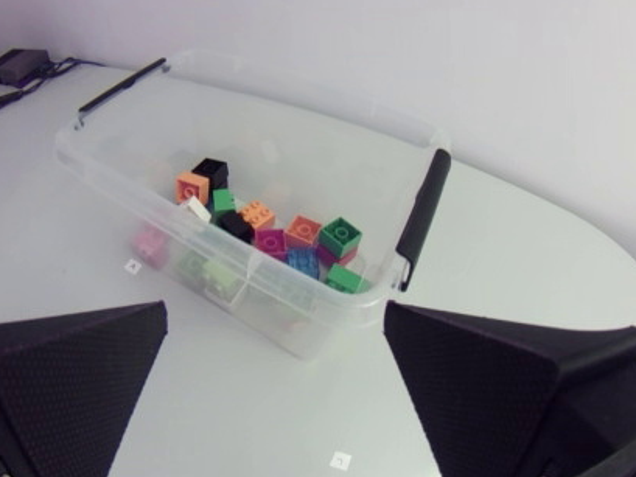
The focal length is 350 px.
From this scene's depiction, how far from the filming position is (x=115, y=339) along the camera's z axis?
0.07 metres

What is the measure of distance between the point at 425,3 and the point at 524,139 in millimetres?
252

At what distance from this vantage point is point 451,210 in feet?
1.52

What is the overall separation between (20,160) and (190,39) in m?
0.38

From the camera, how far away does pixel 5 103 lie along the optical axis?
1.782 feet

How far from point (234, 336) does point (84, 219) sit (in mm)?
256

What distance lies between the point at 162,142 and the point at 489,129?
460 millimetres

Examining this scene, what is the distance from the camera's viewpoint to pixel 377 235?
370 millimetres

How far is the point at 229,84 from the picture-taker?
324 millimetres

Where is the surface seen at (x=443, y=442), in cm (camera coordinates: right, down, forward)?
(3.1, 4.9, 7.1)

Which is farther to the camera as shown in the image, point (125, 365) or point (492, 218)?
point (492, 218)

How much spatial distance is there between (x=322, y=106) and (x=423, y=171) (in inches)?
4.57

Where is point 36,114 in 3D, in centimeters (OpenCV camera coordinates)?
(-57.3, -25.3, 52.3)

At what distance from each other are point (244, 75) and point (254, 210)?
0.15 meters

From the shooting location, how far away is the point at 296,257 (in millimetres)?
366

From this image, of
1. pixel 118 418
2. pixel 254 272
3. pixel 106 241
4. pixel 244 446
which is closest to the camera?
pixel 118 418

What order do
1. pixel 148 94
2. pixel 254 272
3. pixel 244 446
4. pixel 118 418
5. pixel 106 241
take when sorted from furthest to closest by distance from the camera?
1. pixel 106 241
2. pixel 148 94
3. pixel 244 446
4. pixel 254 272
5. pixel 118 418

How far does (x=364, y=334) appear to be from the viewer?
34.5 cm

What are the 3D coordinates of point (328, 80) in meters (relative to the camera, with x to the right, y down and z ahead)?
(0.022, -0.252, 0.525)

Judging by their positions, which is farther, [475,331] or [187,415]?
[187,415]

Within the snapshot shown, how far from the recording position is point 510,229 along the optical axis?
1.491 feet

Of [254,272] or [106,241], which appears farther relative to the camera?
[106,241]

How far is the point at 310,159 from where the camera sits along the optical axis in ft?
1.13
